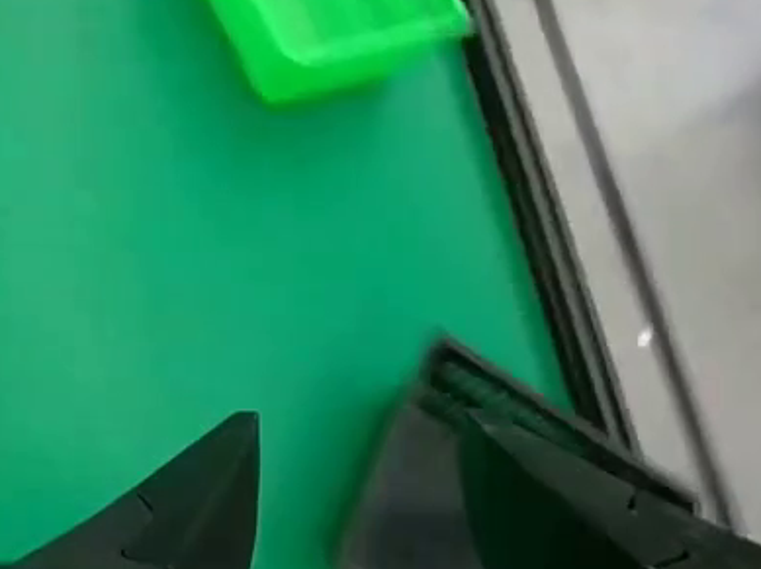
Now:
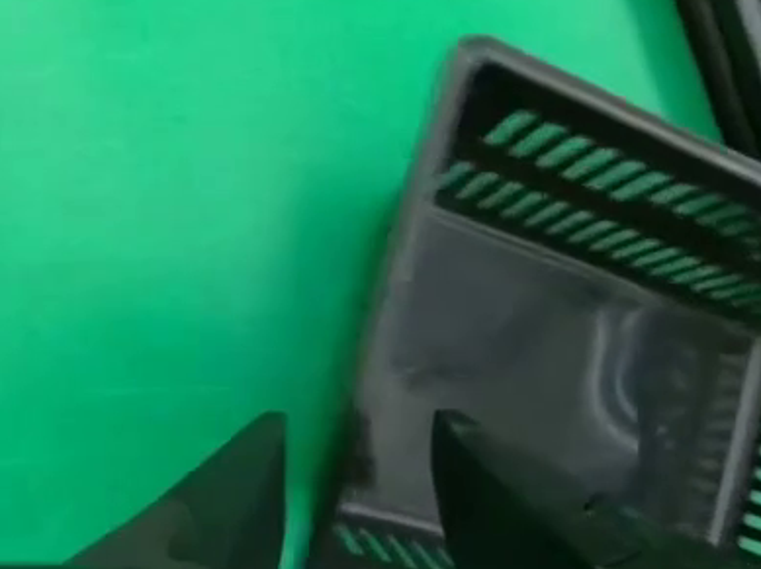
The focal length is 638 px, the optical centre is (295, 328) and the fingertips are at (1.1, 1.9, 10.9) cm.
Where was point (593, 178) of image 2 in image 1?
[501, 407]
